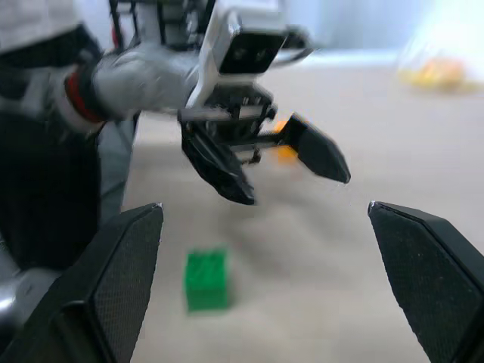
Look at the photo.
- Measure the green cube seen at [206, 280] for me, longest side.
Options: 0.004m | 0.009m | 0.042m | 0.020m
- 0.042m
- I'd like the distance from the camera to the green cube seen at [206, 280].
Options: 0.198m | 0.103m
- 0.198m
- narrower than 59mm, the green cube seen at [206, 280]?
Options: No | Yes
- Yes
